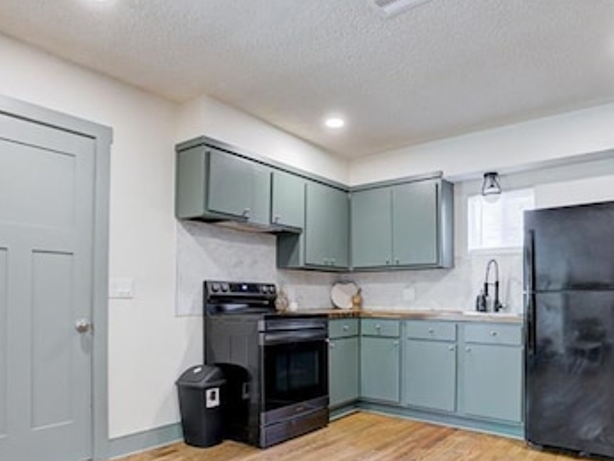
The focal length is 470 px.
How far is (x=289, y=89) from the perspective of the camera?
3466 mm

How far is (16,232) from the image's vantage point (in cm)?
271

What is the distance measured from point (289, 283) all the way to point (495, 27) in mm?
2692

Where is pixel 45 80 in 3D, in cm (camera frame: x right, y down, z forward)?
(-155, -86, 297)

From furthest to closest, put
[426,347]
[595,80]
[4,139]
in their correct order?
[426,347] → [595,80] → [4,139]

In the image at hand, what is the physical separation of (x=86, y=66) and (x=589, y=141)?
11.6ft

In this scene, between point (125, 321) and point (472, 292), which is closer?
point (125, 321)

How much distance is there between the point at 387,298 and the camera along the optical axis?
4828mm

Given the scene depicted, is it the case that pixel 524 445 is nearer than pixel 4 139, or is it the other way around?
pixel 4 139

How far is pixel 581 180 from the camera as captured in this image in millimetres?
3824

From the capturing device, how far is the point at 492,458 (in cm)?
299

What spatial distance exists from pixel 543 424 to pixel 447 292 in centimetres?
153

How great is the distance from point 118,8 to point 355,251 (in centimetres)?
292

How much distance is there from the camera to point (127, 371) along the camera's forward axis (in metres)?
3.12

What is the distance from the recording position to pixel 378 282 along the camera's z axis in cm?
493

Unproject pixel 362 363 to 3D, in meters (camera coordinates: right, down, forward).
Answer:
(0.52, 1.27, 4.32)

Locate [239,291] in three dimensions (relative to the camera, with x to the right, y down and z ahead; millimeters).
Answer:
(-556, 519, 3876)

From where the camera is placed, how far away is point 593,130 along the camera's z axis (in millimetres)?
3598

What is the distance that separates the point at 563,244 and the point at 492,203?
1154 millimetres

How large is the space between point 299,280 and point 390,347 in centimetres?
110

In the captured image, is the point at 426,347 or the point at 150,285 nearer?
the point at 150,285

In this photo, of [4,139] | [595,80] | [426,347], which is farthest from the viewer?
[426,347]

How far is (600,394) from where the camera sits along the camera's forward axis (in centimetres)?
297
